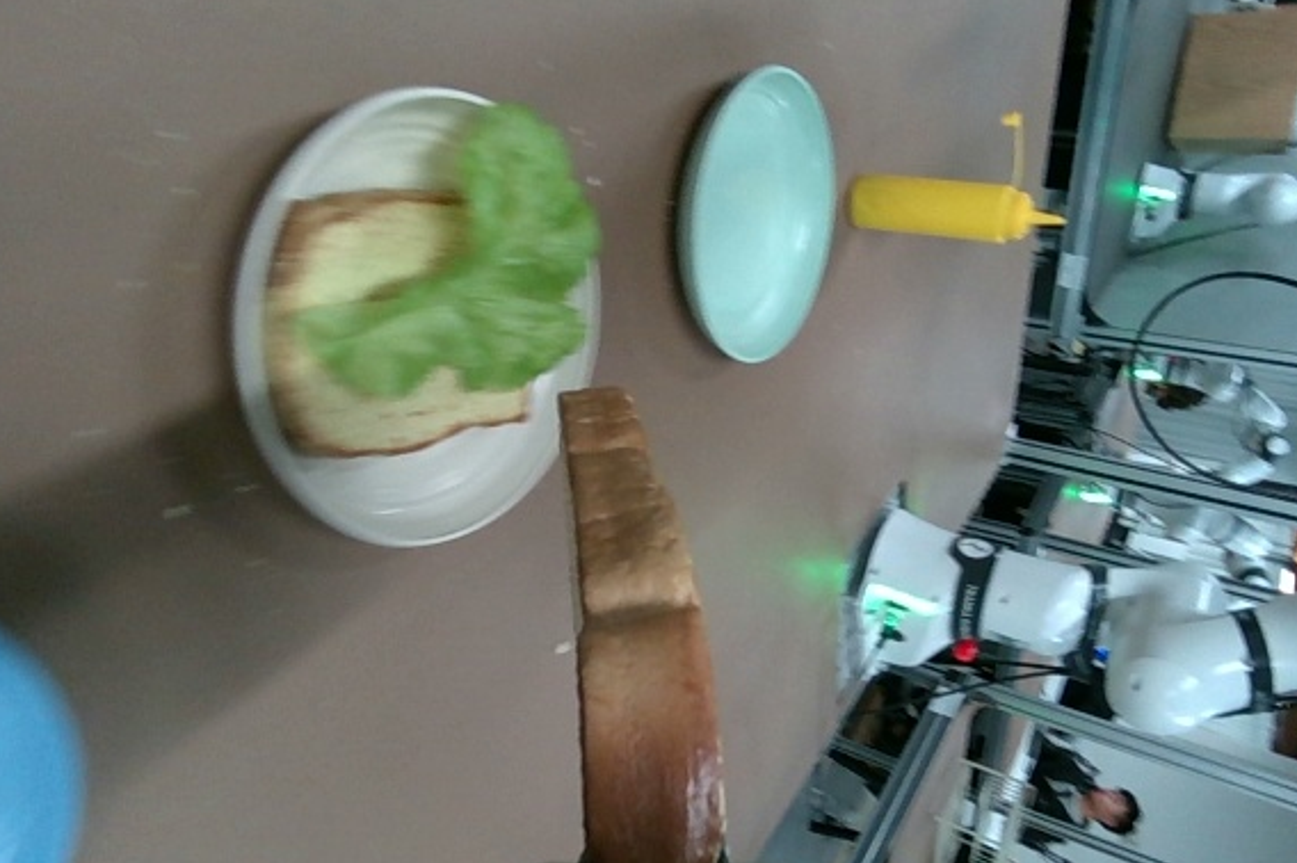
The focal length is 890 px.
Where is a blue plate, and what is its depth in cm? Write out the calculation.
Location: (759, 199)
Opposite edges: (736, 358), (778, 66)
Apparent span = sqrt((778 - 736)^2 + (358 - 66)^2) = 295 px
True span: about 19.7 cm
Depth = focal length * true span / apparent span = 890 * 19.7 / 295 = 59.4 cm
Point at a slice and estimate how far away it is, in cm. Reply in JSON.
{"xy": [357, 243], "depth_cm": 34.3}
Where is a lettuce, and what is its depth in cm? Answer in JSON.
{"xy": [494, 318], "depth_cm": 39.5}
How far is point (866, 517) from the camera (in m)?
1.064
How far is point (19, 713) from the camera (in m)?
0.288
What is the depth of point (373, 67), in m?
0.357
